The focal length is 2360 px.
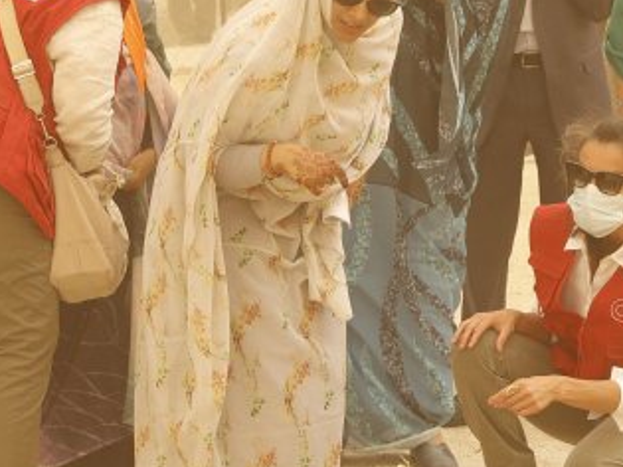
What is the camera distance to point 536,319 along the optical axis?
18.1 feet

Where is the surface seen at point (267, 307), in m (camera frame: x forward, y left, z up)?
(5.39, 0.10, -0.17)

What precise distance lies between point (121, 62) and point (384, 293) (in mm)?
1051

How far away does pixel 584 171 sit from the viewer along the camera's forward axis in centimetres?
532

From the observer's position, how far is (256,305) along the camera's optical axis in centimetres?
539

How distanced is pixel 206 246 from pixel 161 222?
175 mm

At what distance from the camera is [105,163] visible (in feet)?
19.3

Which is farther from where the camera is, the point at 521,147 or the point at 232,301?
the point at 521,147

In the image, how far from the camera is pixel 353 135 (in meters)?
5.49

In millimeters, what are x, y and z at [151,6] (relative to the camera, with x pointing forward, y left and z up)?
(6585, 444, 629)

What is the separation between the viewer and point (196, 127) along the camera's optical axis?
5320 mm

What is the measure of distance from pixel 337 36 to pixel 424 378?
1486 mm

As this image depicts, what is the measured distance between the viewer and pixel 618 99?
21.2 ft

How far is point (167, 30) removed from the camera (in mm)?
16319

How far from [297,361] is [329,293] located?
0.17m

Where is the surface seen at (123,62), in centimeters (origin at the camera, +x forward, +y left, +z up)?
(603, 48, 43)

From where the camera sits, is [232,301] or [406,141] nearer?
[232,301]

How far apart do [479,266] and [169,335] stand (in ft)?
6.32

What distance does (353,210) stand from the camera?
254 inches

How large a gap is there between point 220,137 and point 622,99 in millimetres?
1482

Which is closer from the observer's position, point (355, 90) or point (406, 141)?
point (355, 90)
